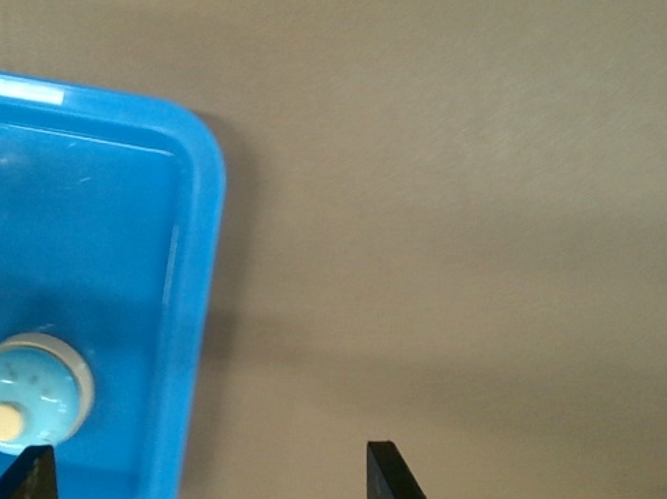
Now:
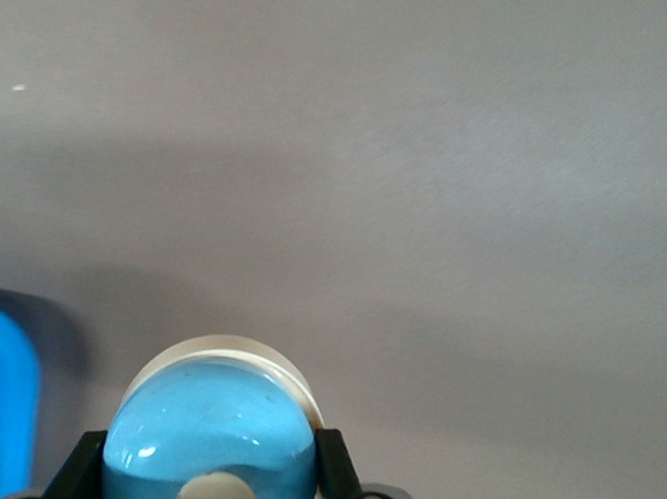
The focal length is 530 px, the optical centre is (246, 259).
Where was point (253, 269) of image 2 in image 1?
[448, 68]
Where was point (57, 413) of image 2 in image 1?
[232, 240]
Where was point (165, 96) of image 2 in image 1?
out of view
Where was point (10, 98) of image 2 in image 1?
out of view
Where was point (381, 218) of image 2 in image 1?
[587, 5]
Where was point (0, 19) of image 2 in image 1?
out of view
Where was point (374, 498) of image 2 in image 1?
on the gripper
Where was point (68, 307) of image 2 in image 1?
[248, 120]
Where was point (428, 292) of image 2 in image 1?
[633, 85]
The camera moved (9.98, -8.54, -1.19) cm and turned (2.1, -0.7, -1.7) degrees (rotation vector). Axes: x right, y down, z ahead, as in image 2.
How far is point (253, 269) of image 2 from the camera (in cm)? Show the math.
Match in image 1: (448, 68)
Lens distortion: small
Without the rotation = (448, 68) rotated by (-2.1, 0.7, 1.7) degrees = (458, 95)
Shift in x = 458 − 253 = 205 px
Pixels from centre = 458 − 246 = 212 px
Depth = (focal length × move right − pixels from centre × move ahead) ÷ shift = (530 × 9.98 − 212 × (-1.19)) ÷ 205 = (5289.4 − (-252.28)) ÷ 205 = 5541.68 ÷ 205 = 27.0 cm
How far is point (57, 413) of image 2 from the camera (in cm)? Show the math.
Match in image 1: (232, 240)
Lens distortion: small
Without the rotation = (232, 240) rotated by (-2.1, 0.7, 1.7) degrees = (239, 259)
Shift in x = 239 − 57 = 182 px
Pixels from centre = 239 − 246 = -7 px
Depth = (focal length × move right − pixels from centre × move ahead) ÷ shift = (530 × 9.98 − (-7) × (-1.19)) ÷ 182 = (5289.4 − 8.33) ÷ 182 = 5281.07 ÷ 182 = 29.0 cm
